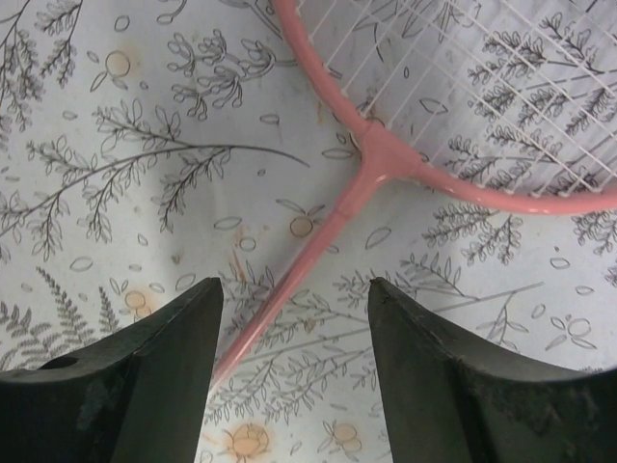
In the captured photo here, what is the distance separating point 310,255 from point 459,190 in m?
0.06

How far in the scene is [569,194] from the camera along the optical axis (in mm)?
152

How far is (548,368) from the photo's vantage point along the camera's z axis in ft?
0.24

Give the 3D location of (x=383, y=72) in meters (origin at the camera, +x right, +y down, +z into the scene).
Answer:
(0.026, -0.055, 0.145)

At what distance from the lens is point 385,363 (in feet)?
0.40

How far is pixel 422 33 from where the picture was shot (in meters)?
0.14

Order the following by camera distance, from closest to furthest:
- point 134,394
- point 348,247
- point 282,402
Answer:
point 134,394, point 348,247, point 282,402

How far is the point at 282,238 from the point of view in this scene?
16.4 centimetres

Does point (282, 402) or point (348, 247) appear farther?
point (282, 402)

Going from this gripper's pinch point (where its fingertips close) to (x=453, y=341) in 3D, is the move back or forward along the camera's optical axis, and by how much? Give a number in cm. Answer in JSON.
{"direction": "back", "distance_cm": 6.1}

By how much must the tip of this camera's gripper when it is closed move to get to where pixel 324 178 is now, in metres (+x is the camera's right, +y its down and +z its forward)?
(0.011, -0.040, 0.007)

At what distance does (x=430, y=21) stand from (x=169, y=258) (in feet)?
0.43

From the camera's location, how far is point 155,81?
0.15 meters

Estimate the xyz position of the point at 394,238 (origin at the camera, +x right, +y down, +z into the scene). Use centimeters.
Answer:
(3.3, 0.3, 16.1)

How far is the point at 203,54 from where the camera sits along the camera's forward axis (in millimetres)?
147

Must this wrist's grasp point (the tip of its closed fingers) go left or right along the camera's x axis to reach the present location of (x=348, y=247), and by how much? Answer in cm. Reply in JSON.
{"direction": "right", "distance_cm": 2.1}

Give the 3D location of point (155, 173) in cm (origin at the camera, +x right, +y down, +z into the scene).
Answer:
(-5.9, -2.3, 16.0)

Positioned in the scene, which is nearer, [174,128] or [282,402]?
[174,128]

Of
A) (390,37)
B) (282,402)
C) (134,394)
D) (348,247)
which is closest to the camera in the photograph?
(134,394)

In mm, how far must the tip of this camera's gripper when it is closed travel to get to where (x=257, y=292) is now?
27

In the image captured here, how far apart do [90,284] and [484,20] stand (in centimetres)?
18.1

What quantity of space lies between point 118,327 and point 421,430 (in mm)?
141

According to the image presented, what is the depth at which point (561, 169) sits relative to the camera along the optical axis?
15.0cm

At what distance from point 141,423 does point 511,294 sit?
0.14 metres

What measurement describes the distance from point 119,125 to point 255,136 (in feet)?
0.17

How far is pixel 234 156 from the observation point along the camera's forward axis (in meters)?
0.16

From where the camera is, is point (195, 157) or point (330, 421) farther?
point (330, 421)
